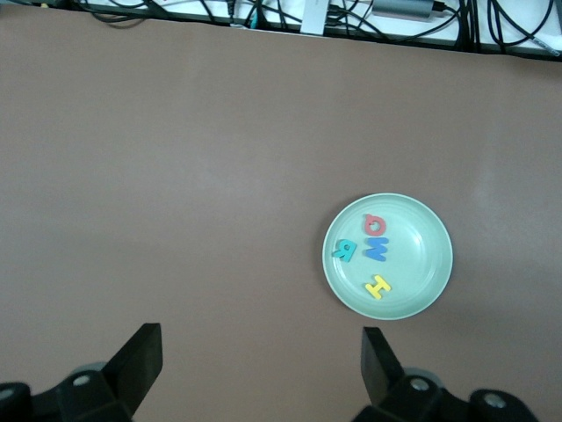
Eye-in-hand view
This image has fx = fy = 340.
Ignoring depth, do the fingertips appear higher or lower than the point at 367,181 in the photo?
lower
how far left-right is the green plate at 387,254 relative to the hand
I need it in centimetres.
right: 17.8
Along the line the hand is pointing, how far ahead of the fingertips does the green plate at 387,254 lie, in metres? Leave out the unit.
0.387
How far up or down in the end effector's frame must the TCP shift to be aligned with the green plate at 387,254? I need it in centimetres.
down: 3.6
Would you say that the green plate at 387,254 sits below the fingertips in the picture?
no
